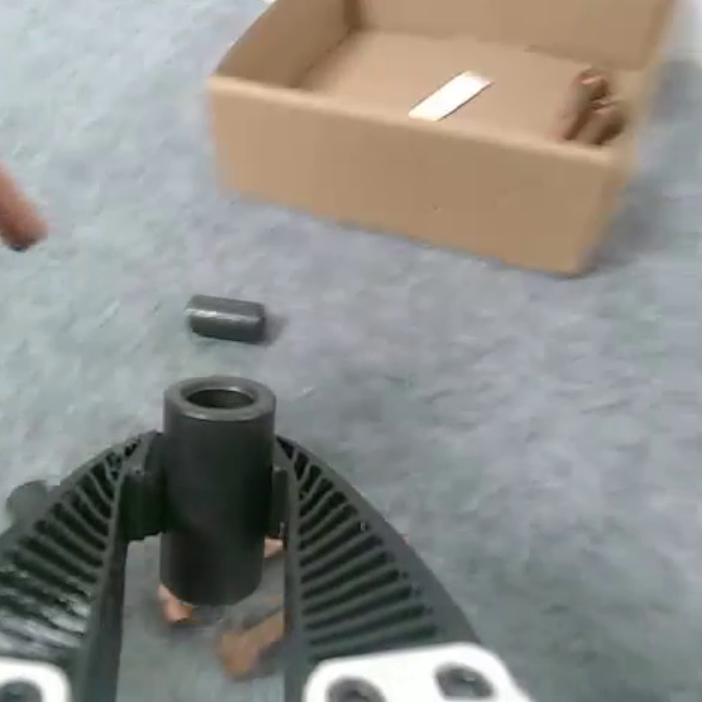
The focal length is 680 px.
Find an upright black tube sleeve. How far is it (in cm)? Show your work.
Position in the image: (214, 483)
Opposite edges: (216, 605), (219, 376)
Size in pixels = √((219 - 216)² + (605 - 376)²) = 229 px
True size ≈ 4.3 cm
Depth = focal length · true size / size in pixels = 680 · 4.3 / 229 = 12.8 cm
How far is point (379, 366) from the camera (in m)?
0.293
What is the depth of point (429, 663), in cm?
7.5
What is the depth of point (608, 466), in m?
0.254
